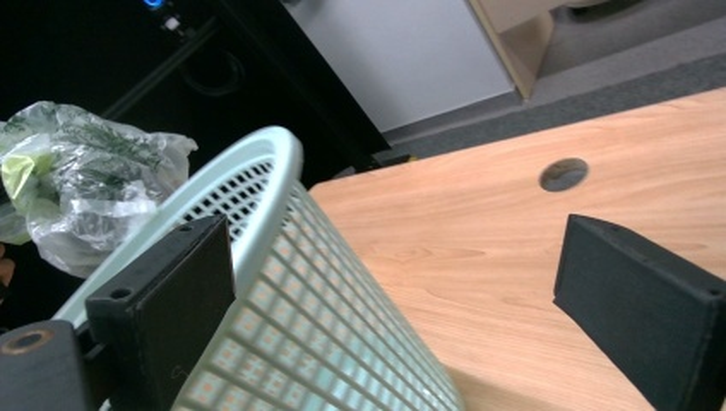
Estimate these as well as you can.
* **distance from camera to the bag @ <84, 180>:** 35.7 cm.
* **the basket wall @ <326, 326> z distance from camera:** 17.4 cm.
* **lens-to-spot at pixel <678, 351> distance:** 6.4 cm.
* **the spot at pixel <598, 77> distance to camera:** 144.6 cm.
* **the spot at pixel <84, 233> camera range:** 34.8 cm.
